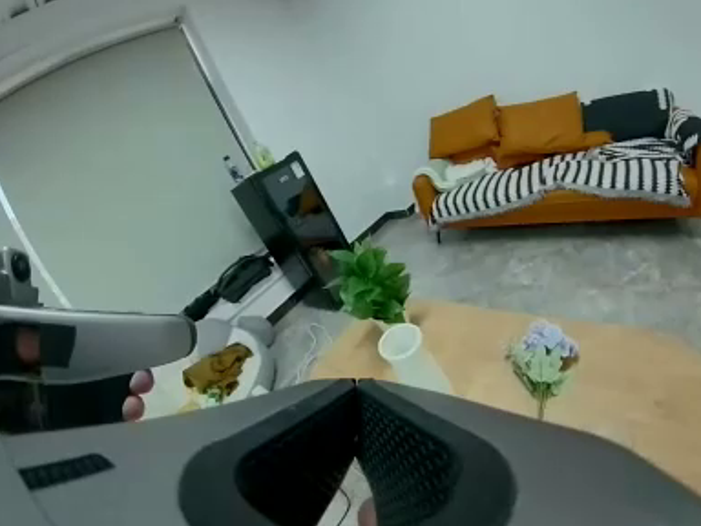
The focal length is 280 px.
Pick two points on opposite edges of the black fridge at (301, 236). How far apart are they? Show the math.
Actual size ≈ 102.2 cm
Endpoints: (264, 169), (339, 305)
Size in the image = √((339 - 264)² + (305 - 169)²) = 155 px
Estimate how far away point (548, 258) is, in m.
1.363
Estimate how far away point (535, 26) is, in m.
1.277
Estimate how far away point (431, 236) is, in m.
2.210
